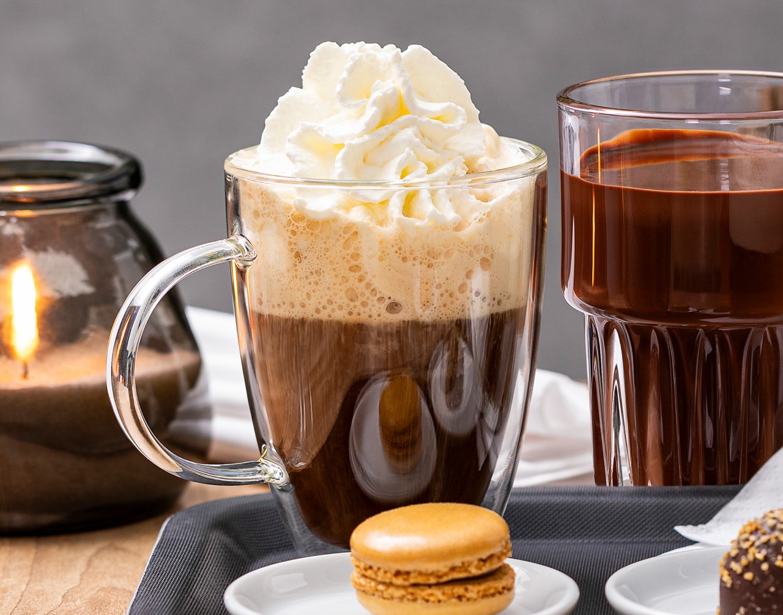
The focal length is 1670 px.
depth from camera for the glass rim at pixel [416, 184]
Round it. -> 43 centimeters
Can you measure the hot chocolate in glass at pixel [371, 294] to the creamy foam layer at pixel [388, 257]? Round it. -> 1 centimeter
How far is the glass rim at pixel [416, 184] from the white round plate at pixel [668, 584]? Round it. -> 12 centimeters
Depth of the whipped cream swirl from the viewer? Round it. -> 44 centimeters
Tell me how far it is between point [390, 98] and the whipped cream swirl at pixel [380, 134]. Round it. -> 1 centimeter
Depth estimate for point [408, 330], please. Round it. -> 44 centimeters
Measure point [197, 451] to point [408, 330], straight line. Round it. -> 14 centimeters
